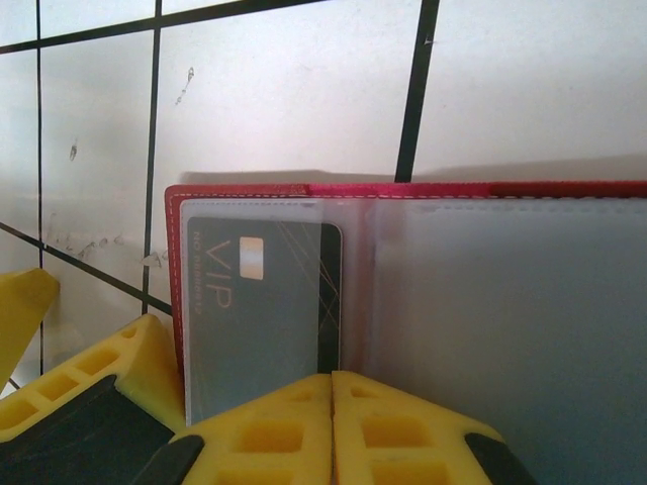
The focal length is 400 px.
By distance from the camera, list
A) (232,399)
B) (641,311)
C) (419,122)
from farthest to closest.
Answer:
(232,399)
(419,122)
(641,311)

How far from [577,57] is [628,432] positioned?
2.55 inches

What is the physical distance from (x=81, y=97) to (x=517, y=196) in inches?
7.15

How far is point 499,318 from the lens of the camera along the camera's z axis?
0.075 metres

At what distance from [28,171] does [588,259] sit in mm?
253

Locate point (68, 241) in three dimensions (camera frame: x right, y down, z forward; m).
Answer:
(-0.123, -0.002, 0.192)

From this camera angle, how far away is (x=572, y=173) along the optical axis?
0.071 m

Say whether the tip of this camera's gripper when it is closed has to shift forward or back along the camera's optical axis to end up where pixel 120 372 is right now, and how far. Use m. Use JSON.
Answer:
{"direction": "forward", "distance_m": 0.019}

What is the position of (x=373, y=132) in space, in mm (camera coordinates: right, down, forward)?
(12, -27, 93)

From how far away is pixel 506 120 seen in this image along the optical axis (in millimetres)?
77

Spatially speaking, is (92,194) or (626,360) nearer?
(626,360)

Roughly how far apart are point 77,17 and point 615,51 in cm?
19.6

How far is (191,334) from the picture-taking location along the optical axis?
12.0 centimetres

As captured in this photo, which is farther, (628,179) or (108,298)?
(108,298)

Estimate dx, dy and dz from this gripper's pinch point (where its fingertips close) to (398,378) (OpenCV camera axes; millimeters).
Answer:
(14, -6, -6)

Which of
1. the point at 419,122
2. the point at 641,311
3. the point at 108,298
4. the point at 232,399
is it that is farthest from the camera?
the point at 108,298

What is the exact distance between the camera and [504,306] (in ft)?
0.242

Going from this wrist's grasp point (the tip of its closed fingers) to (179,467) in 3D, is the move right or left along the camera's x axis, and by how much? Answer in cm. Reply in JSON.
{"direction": "left", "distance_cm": 2.2}

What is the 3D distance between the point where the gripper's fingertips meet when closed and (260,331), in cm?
2.5

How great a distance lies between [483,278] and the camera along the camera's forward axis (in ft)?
0.247

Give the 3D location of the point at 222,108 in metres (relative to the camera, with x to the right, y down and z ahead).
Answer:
(-0.031, -0.042, 0.122)

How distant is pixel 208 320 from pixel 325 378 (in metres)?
0.045

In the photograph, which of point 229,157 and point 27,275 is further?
point 27,275

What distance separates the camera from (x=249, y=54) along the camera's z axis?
114mm

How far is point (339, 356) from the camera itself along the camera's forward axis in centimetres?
9.4

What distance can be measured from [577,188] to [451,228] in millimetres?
22

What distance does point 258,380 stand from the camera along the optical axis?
0.107 meters
